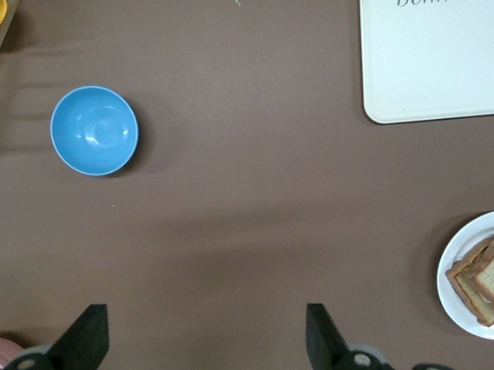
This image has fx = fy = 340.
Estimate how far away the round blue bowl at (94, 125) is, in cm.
51.2
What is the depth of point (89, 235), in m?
0.578
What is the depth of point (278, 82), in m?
0.538
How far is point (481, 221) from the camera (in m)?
0.543
